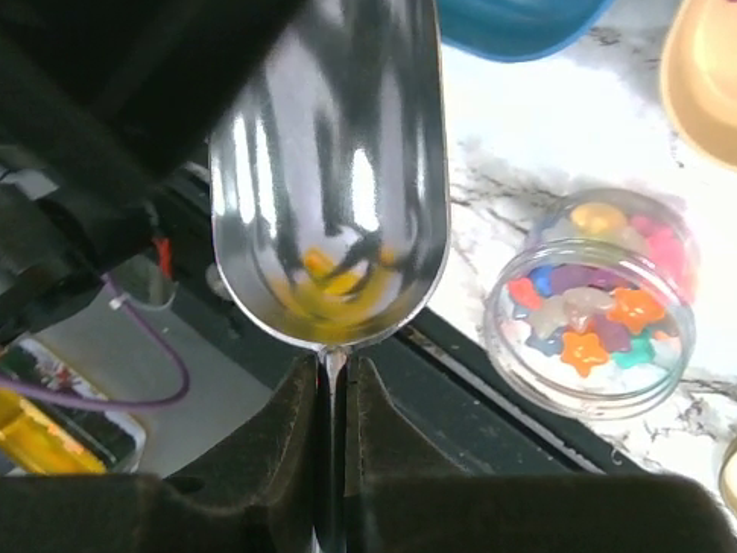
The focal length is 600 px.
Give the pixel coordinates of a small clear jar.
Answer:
(593, 306)

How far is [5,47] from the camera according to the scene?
79 millimetres

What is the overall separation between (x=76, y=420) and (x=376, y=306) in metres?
0.555

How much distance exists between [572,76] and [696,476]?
227mm

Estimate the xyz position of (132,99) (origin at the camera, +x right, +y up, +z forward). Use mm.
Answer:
(-40, 30, 101)

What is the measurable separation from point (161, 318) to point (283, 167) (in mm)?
394

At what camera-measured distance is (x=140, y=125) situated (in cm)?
10.4

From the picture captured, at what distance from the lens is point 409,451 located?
0.086 m

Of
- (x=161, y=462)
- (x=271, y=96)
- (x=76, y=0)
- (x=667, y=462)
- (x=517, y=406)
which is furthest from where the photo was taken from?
(x=161, y=462)

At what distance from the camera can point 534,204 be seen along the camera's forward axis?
0.292 m

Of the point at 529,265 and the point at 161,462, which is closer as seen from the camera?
the point at 529,265

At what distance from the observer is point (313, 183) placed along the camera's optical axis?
0.135 meters

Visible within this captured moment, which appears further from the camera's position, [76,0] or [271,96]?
[271,96]

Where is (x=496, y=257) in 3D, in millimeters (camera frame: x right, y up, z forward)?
(67, 10, 317)

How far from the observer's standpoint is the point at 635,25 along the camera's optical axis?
9.24 inches

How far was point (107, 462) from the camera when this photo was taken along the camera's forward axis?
575 millimetres

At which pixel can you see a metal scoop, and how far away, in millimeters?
(327, 184), 134 millimeters

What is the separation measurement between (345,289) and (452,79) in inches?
7.04

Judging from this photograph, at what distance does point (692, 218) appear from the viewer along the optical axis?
0.260m
